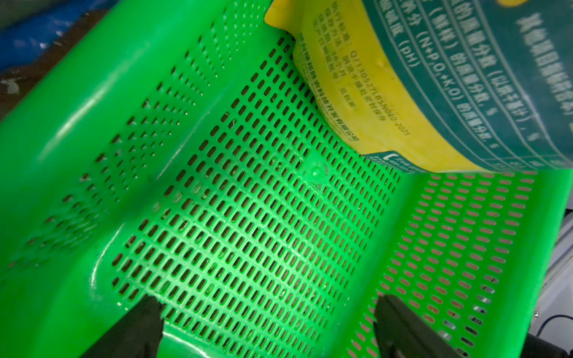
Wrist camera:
### Is the spot at pixel (25,354) or is the spot at pixel (514,229) the farther one from the camera? Answer in a sentence.
It would be the spot at pixel (514,229).

### how far between the spot at pixel (472,141) and the spot at pixel (25,354)
Use inches. Tell me briefly.
Close to 8.8 inches.

### Measure the straight-line distance from the spot at pixel (369,198) to the spot at pixel (411,176). Use inches. Tell me briefly.
2.1 inches

### Give the depth of the spot at pixel (472,141) relative to the camera. Use inches. Answer in a sentence.
That's 5.4 inches.

### depth from camera for the spot at pixel (112,227)
Use inches. Answer in a sentence.
Its depth is about 5.5 inches.

